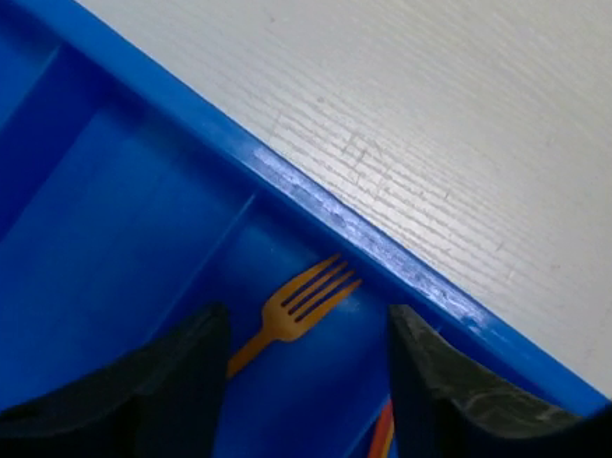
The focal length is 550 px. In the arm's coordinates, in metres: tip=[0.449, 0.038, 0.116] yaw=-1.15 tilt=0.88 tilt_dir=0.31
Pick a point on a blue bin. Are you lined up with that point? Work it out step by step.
Blue bin: at (77, 203)
Where the gripper would land, going straight down: (286, 288)
Error right in the picture ~ -0.092 m
Error up in the picture ~ 0.038 m
Picture right, in the arm's axes = (cos(yaw), sin(yaw)) = (cos(-1.15), sin(-1.15)) = (0.408, -0.913)
Picture up, in the arm's axes = (-sin(yaw), cos(yaw)) = (0.913, 0.408)
Move = error right * picture right + error up * picture up = -0.092 * (0.408, -0.913) + 0.038 * (0.913, 0.408) = (-0.003, 0.100) m
New position = tip + move = (0.449, 0.038) + (-0.003, 0.100) = (0.446, 0.138) m
Length of the move = sqrt((-0.003)**2 + 0.100**2) = 0.100 m
Lined up (within 0.02 m)? 0.100 >= 0.02, so no
